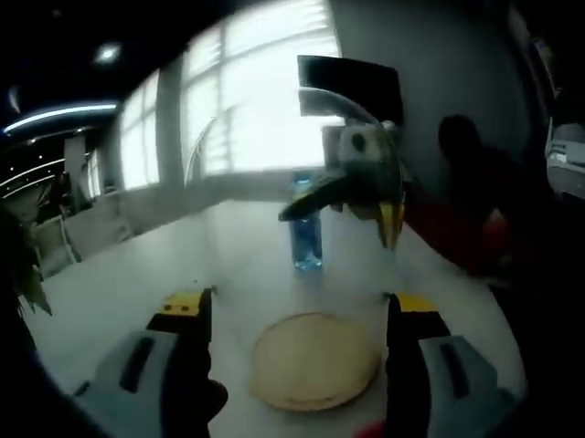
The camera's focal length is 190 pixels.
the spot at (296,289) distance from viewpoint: 0.358 m.
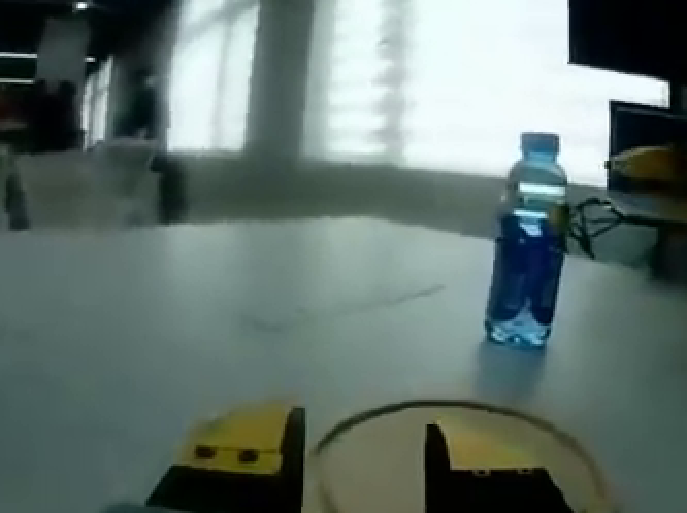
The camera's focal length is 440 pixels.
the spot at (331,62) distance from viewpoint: 2.103 m.
